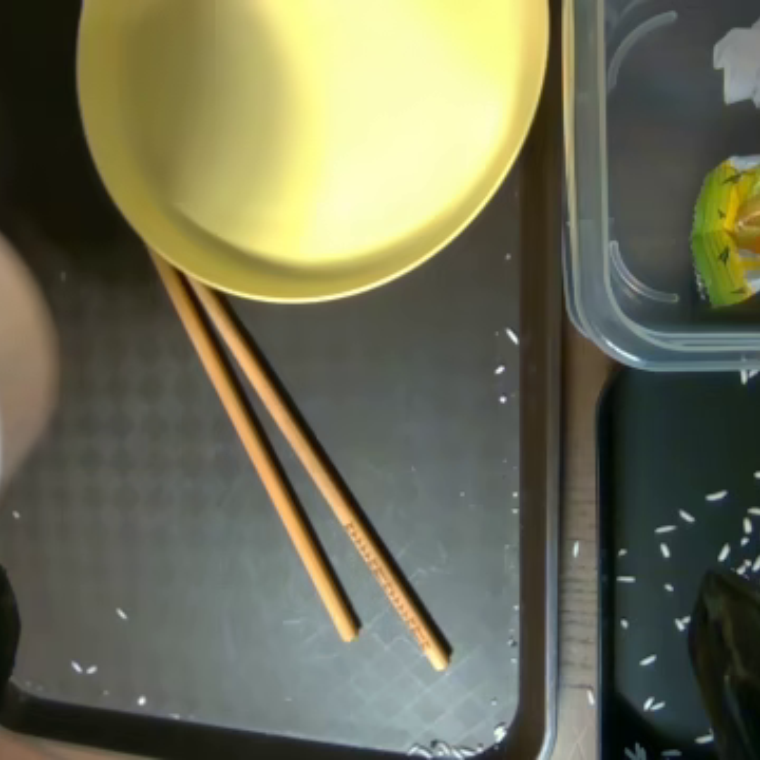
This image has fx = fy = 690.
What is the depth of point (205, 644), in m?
0.321
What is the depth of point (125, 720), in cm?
34.0
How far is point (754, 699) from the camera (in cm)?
7.8
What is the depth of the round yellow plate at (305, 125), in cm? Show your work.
Real span ≈ 17.2 cm
Edges: (91, 150), (518, 150)
Apparent span = 518 - 91 = 427 px
Distance = focal length · real span / apparent span = 690 · 17.2 / 427 = 27.8 cm
